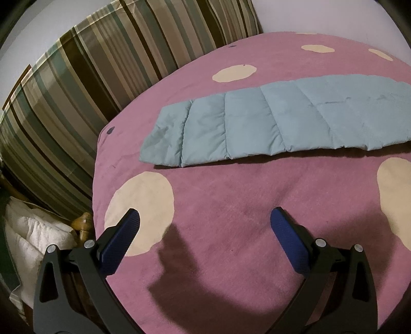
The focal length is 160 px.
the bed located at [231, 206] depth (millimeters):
120
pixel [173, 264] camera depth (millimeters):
105
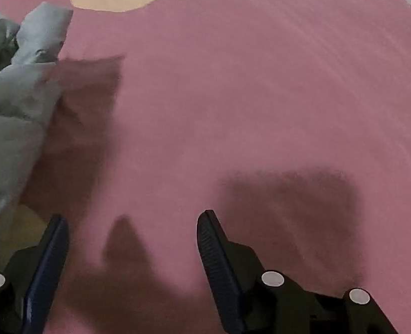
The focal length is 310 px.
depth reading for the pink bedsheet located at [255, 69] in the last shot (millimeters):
255
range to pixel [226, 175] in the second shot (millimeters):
189
